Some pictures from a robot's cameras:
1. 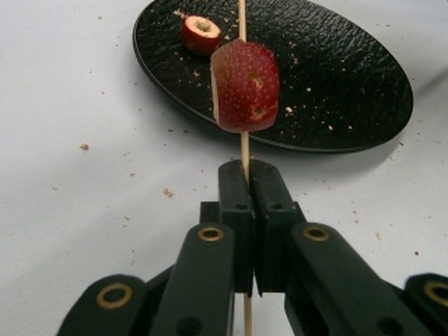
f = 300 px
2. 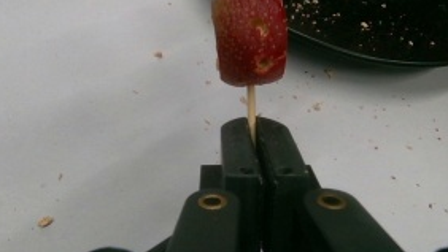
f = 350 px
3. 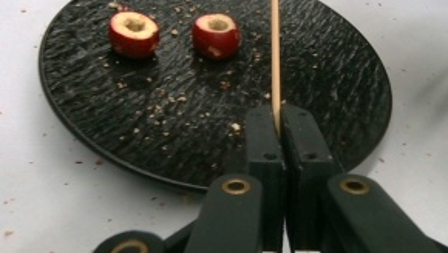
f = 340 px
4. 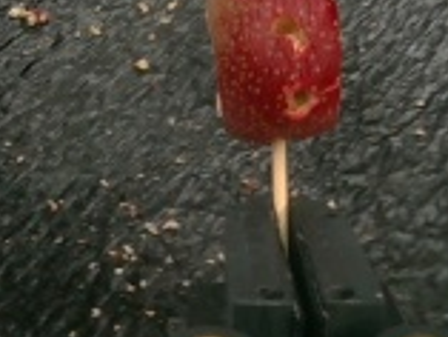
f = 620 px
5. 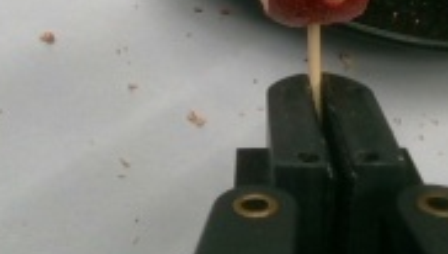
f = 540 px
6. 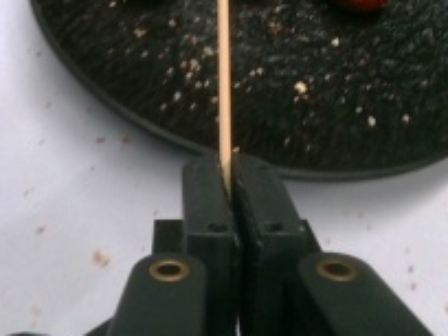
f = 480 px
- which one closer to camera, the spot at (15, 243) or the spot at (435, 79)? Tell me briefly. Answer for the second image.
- Going with the spot at (15, 243).
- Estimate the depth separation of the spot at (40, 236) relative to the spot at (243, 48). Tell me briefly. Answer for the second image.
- Something like 3.3 centimeters.
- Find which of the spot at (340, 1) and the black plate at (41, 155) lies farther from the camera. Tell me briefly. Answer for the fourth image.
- The spot at (340, 1) is farther.
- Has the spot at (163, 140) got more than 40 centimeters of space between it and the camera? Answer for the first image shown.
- No.
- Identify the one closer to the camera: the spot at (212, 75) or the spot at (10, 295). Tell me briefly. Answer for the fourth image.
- The spot at (10, 295) is closer to the camera.
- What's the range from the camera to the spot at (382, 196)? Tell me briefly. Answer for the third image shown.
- It's roughly 6.6 centimeters from the lens.
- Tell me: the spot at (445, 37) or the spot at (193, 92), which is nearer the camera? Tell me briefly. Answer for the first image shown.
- Looks like the spot at (193, 92).
